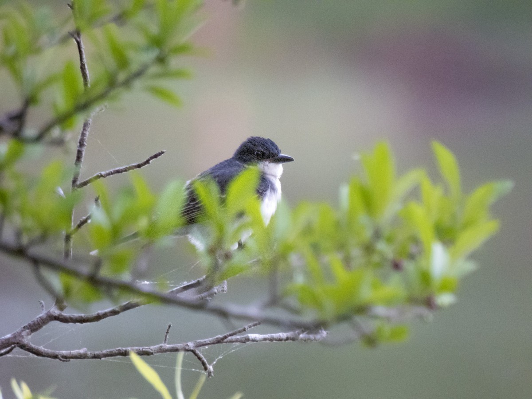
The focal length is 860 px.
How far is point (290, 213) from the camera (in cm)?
49.4
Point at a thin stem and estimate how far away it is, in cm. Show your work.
Pixel: (119, 170)
Edge pixels: (75, 186), (165, 151)
Size in pixels = sqrt((165 - 75)**2 + (186 - 151)**2) = 97 px
Physical size ~ 7.7 cm
Distance = focal length * physical size / size in pixels = 860 * 7.7 / 97 = 68.3 cm
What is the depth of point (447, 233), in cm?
51.8
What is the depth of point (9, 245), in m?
0.489
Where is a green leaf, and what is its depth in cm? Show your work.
Pixel: (379, 177)
Edge pixels: (378, 218), (380, 142)
Size in pixels = sqrt((380 - 378)**2 + (218 - 142)**2) = 76 px
Physical size ~ 4.4 cm
Distance = focal length * physical size / size in pixels = 860 * 4.4 / 76 = 49.8 cm
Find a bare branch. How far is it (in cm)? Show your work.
Pixel: (80, 141)
Edge pixels: (69, 258), (71, 7)
Size in pixels = sqrt((71 - 69)**2 + (258 - 7)**2) = 251 px
Physical size ~ 19.1 cm
Distance = focal length * physical size / size in pixels = 860 * 19.1 / 251 = 65.4 cm
